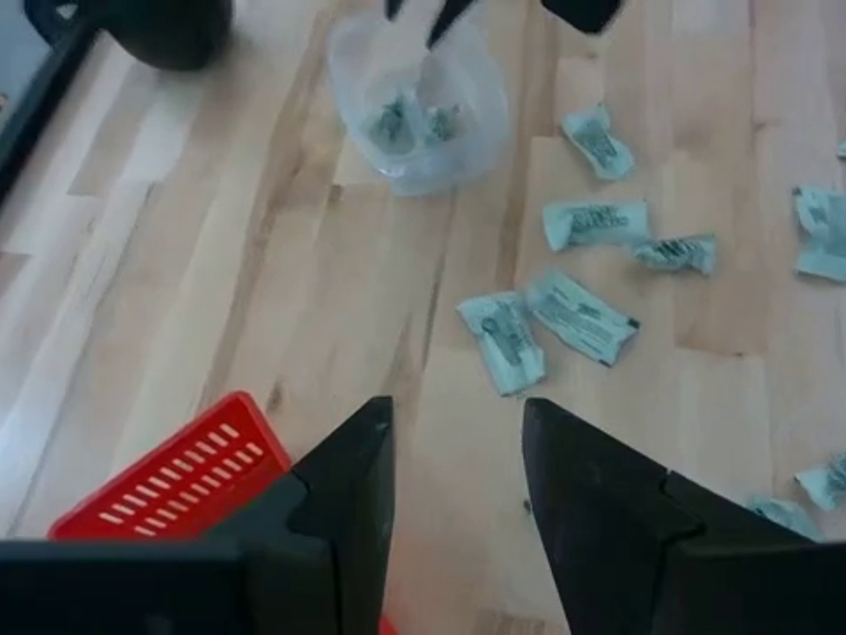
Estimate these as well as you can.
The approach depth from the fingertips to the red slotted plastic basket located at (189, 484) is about 15.0 centimeters.
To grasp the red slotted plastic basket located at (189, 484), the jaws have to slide left.
